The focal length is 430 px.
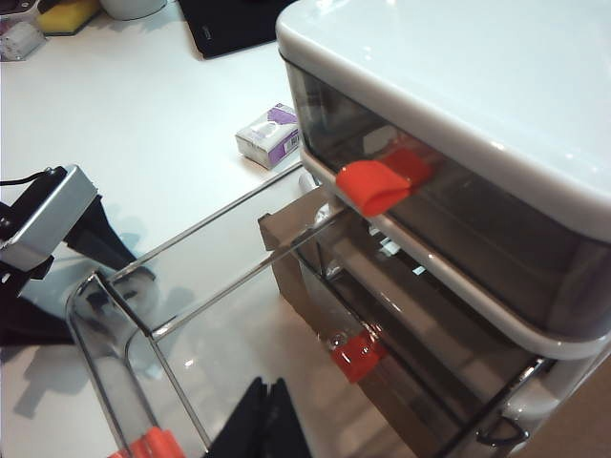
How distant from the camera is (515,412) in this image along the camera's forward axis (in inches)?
5.99

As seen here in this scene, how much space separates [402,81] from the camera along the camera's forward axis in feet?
0.376

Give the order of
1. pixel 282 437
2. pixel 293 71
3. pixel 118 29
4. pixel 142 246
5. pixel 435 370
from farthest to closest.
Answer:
1. pixel 118 29
2. pixel 142 246
3. pixel 435 370
4. pixel 293 71
5. pixel 282 437

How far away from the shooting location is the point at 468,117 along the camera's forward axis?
0.101 m

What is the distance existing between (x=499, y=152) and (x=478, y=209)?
0.93 inches

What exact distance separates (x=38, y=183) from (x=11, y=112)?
482mm

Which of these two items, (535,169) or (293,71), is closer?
(535,169)

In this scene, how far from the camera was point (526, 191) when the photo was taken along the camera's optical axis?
9.0cm

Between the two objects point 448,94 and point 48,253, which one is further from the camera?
point 48,253

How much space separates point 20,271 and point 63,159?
29.3 centimetres

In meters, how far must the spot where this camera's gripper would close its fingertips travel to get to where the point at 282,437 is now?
0.018

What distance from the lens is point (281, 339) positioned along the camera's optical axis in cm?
34.3

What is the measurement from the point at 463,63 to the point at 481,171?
0.118 feet

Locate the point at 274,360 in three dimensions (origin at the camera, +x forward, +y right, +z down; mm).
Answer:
(332, -28, 102)

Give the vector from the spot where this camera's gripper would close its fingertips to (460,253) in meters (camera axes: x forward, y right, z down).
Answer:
(0.033, 0.053, -0.030)

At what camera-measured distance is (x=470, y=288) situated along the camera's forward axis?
12.8 cm

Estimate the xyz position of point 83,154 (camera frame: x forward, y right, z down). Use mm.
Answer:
(553, -288, -93)

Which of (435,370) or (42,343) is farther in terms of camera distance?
(42,343)

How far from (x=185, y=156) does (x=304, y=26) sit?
40.8cm

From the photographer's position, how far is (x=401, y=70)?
4.68 inches

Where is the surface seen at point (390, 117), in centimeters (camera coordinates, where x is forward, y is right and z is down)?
(11.7, 2.2, -3.0)

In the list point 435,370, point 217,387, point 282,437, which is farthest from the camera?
point 217,387

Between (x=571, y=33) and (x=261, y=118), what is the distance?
0.406 m

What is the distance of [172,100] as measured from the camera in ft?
2.005

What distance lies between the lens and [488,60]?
0.381ft

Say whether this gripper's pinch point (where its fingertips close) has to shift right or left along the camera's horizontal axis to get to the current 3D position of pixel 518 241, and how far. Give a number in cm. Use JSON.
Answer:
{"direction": "right", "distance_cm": 6.0}

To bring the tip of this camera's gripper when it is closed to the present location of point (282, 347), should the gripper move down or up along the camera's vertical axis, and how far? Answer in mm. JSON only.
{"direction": "down", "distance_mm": 57}
